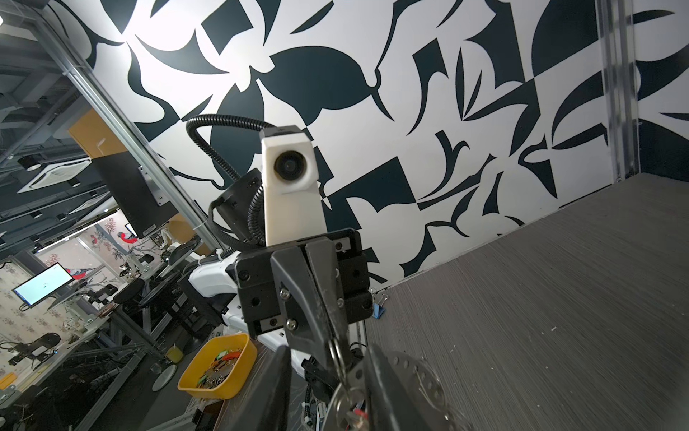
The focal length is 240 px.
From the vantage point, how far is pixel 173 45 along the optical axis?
53.3cm

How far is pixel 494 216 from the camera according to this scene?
0.67 m

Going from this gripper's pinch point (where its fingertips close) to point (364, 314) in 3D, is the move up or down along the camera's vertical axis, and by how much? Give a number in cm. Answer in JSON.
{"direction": "down", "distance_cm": 2.2}

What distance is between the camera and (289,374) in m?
0.07

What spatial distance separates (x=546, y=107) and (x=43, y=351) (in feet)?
12.79

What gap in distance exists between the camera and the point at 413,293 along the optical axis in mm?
618

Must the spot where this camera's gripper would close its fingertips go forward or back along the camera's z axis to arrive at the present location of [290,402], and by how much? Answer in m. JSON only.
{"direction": "back", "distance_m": 0.023}

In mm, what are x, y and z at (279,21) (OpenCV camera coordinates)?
(-104, -389, 508)

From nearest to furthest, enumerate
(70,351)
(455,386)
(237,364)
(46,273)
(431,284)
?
(455,386), (431,284), (237,364), (70,351), (46,273)

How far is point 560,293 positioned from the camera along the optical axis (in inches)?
17.29

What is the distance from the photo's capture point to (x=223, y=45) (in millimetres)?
529

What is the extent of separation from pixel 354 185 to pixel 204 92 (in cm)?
41.4

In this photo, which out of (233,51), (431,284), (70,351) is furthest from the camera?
(70,351)

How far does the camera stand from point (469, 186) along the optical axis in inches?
25.23

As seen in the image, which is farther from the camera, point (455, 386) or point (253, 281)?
point (455, 386)

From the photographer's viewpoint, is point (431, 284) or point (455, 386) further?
point (431, 284)

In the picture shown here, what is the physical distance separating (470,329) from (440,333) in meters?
0.06

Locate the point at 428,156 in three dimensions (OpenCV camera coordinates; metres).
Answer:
(0.254, -0.146, 0.612)

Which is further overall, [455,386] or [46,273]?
[46,273]

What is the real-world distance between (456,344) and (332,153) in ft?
1.55

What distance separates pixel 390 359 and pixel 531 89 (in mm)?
692

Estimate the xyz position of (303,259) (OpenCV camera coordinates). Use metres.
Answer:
(-0.017, 0.026, 0.160)

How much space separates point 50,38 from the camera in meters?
0.52

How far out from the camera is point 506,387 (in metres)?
0.38

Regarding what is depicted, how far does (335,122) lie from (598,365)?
0.60m

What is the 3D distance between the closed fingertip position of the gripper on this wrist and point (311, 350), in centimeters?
5.3

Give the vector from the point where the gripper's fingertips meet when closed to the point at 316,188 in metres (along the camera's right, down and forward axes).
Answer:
(-0.008, -0.070, 0.079)
